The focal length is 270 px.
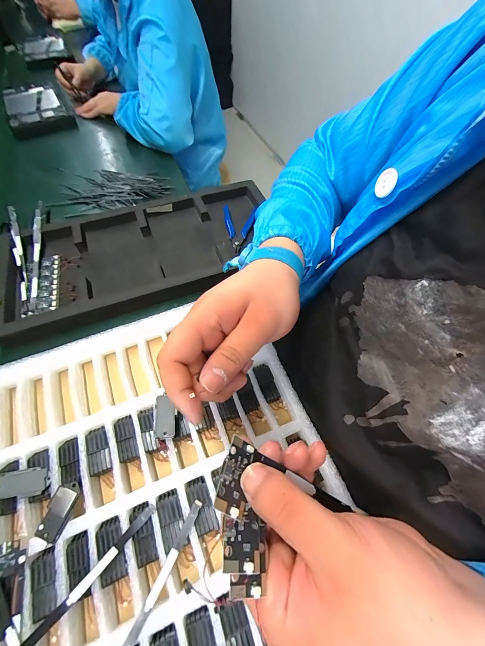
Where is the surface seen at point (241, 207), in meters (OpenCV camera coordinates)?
(-0.004, -0.240, 0.547)

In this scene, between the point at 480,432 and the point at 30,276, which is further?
the point at 30,276

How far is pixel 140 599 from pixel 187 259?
39.5 cm

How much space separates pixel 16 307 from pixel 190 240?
0.287m

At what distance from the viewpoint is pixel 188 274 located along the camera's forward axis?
16.49 inches

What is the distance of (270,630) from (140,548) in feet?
0.471

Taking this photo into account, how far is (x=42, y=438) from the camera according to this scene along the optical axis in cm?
25.1

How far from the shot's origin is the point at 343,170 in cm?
30.1

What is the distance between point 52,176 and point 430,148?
69.3 centimetres

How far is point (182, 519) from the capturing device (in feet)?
0.743

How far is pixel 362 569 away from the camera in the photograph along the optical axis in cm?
11.7

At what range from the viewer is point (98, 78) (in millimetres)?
773

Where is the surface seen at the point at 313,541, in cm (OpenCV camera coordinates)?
(3.2, 9.9, 12.5)

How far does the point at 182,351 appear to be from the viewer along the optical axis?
0.172 m

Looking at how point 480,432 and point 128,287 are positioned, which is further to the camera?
point 128,287

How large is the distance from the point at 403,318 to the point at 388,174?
0.352 ft

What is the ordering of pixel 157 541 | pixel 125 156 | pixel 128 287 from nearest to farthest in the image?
pixel 157 541
pixel 128 287
pixel 125 156

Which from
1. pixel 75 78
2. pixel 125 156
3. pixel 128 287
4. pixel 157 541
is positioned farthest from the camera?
pixel 75 78

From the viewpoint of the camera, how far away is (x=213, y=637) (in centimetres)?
19.4

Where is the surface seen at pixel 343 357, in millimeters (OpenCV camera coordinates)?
(92, 31, 249)

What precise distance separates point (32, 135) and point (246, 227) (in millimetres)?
651

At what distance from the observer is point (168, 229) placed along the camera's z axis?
494 millimetres

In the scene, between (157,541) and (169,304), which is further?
(169,304)
